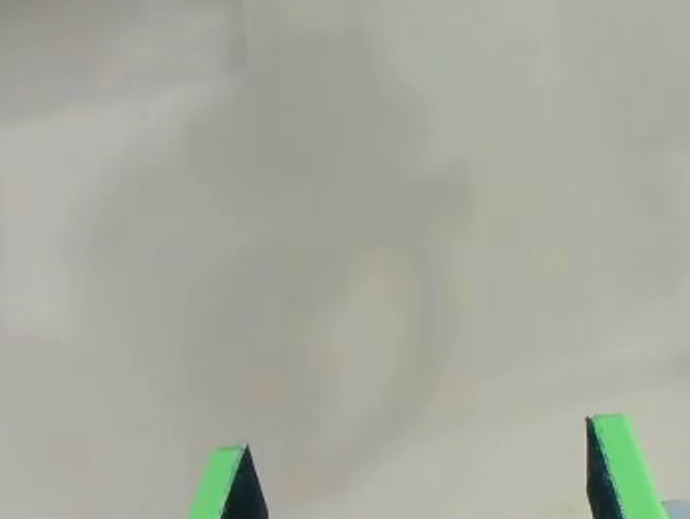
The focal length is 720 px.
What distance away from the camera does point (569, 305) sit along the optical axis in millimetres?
370

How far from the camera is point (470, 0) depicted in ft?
1.05

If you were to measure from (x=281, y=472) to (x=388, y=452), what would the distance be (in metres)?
0.06

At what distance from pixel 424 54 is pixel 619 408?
0.23 meters

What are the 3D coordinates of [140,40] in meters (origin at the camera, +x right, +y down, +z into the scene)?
(-0.093, -0.097, 0.305)

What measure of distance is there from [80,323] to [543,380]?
0.24 meters

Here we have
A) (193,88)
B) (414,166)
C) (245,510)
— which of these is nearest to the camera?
(245,510)

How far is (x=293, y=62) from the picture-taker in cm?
31.7

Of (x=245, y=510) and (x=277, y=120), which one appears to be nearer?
(x=245, y=510)

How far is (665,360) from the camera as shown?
1.279 feet

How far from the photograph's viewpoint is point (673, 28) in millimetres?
335

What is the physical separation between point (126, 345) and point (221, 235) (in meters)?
0.07

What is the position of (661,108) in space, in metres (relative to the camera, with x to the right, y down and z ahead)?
(0.164, -0.080, 0.346)

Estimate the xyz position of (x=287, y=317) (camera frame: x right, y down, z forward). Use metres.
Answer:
(-0.028, 0.028, 0.350)

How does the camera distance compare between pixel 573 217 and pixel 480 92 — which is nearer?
pixel 480 92

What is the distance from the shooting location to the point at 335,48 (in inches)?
12.51

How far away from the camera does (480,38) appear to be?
1.067ft

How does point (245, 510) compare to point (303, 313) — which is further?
point (303, 313)

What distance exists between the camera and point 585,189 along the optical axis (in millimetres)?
353

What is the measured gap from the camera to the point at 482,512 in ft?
1.31

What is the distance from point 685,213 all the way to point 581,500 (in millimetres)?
184

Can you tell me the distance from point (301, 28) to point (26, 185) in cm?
14.6

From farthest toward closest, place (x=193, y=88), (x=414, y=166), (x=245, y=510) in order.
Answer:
1. (x=414, y=166)
2. (x=193, y=88)
3. (x=245, y=510)
